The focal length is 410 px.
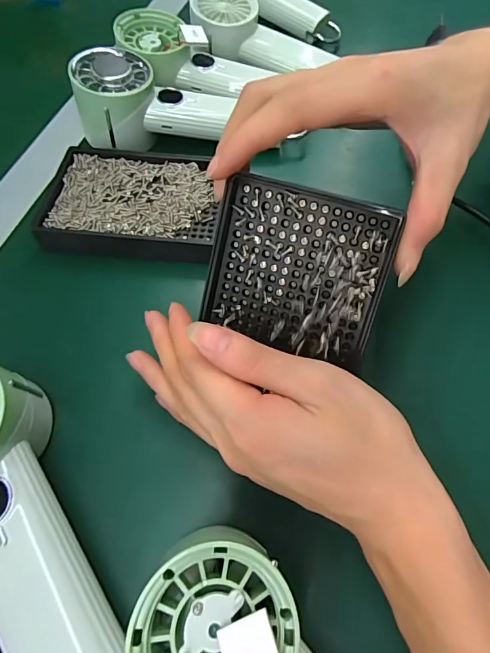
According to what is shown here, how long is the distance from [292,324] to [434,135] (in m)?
0.119

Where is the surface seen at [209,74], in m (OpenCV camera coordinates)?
(-0.032, -0.230, 0.359)

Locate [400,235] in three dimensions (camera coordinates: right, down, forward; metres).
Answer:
(0.073, -0.043, 0.184)

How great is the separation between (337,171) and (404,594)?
0.220 m

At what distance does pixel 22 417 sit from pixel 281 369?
14.1 centimetres

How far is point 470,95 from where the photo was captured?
188 millimetres

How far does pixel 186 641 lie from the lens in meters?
0.168

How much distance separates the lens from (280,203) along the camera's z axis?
8.10 inches

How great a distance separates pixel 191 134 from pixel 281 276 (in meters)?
0.206

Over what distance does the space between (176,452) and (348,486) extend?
4.57 inches

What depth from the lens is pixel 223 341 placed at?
198mm

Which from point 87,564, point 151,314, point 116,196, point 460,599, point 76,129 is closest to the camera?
point 460,599

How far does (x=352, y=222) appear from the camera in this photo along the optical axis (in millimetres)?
199

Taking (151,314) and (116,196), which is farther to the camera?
(116,196)

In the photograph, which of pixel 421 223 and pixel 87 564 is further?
pixel 87 564

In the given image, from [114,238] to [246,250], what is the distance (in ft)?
0.413

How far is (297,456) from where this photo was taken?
0.180m

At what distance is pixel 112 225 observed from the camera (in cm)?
30.8

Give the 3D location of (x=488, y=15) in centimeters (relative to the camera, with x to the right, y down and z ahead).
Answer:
(59.3, -76.0, 90.8)

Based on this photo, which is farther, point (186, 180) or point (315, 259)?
point (186, 180)

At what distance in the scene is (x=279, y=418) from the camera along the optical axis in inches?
7.16

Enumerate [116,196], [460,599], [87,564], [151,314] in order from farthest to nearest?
[116,196] > [151,314] > [87,564] > [460,599]

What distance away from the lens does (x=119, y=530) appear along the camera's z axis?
0.767 feet
